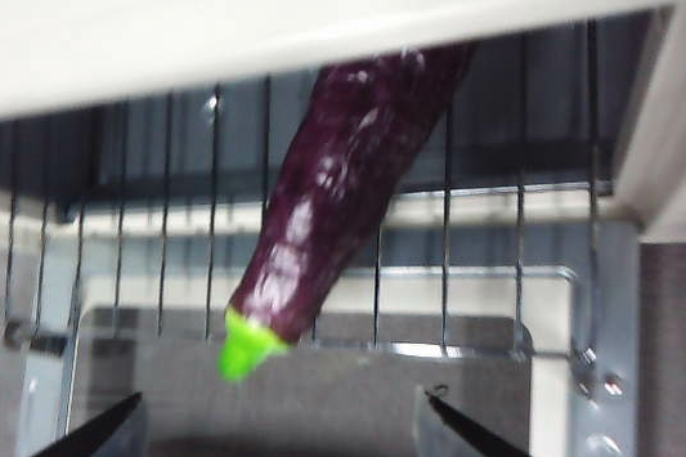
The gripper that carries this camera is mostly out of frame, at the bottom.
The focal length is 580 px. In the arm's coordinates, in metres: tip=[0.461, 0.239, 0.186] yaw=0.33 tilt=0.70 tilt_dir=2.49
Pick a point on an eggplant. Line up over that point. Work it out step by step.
Eggplant: at (348, 182)
Spot straight below the gripper: (433, 421)
Error right in the picture ≈ 0.000 m
Error up in the picture ≈ 0.071 m
Picture right, in the arm's axes = (cos(yaw), sin(yaw)) = (cos(0.33), sin(0.33)) = (0.946, 0.324)
Picture up, in the arm's axes = (-sin(yaw), cos(yaw)) = (-0.324, 0.946)
Move = error right * picture right + error up * picture up = 0.000 * (0.946, 0.324) + 0.071 * (-0.324, 0.946) = (-0.023, 0.067) m
Target = tip + move = (0.461, 0.239) + (-0.023, 0.067) = (0.438, 0.306) m
Distance to move = sqrt((-0.023)^2 + 0.067^2) = 0.071 m
Lined up before moving (within 0.02 m)? 0.071 >= 0.02, so no
